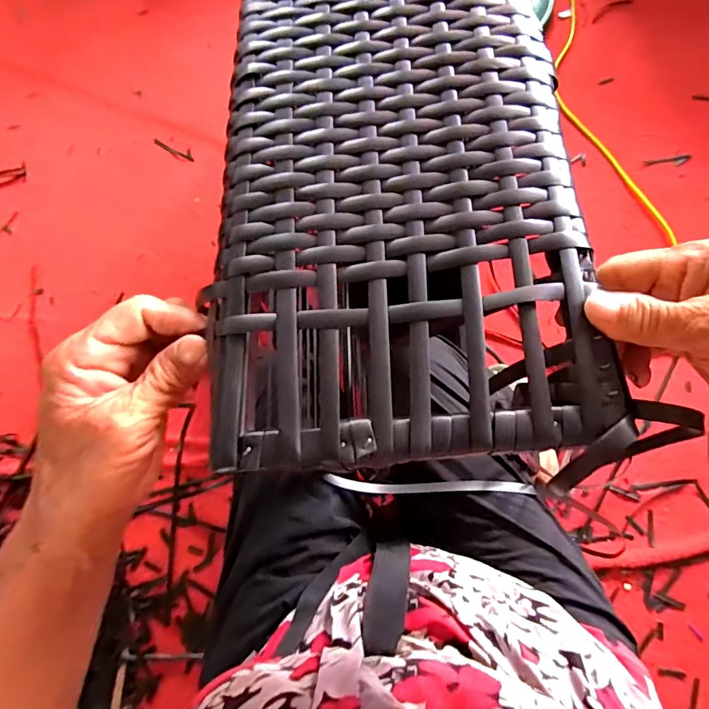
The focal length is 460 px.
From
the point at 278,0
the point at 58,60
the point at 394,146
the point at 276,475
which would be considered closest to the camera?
the point at 394,146

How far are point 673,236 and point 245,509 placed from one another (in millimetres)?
948

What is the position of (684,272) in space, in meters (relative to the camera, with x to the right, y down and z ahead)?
(0.152, -0.038, 0.188)

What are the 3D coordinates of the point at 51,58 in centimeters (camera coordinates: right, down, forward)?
(-81.4, -81.6, 126.8)

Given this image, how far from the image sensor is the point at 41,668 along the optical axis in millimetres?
285

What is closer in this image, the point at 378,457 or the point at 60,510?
the point at 378,457

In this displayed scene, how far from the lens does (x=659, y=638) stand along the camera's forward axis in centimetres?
74.1

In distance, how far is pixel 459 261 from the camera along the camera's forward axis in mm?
214

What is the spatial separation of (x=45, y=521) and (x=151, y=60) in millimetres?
1397

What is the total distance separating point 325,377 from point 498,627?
263mm

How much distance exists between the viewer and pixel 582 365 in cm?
19.5

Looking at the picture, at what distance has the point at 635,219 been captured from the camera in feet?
2.932

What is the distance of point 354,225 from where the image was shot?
0.227 metres

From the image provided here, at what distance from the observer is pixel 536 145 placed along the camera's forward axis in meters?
0.217

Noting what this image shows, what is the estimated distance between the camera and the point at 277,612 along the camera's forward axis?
0.444m

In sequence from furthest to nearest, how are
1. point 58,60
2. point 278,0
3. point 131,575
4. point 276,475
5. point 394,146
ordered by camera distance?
point 58,60 > point 131,575 > point 276,475 > point 278,0 > point 394,146

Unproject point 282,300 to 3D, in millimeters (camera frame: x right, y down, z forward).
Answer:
(-32, -27, 222)

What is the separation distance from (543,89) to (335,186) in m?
0.132

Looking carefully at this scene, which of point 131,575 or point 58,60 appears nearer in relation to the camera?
point 131,575

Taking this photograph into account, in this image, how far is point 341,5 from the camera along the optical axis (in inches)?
10.39

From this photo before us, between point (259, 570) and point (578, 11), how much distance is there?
1.398 m

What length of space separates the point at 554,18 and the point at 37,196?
4.499 feet

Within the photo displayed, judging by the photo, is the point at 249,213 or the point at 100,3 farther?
the point at 100,3
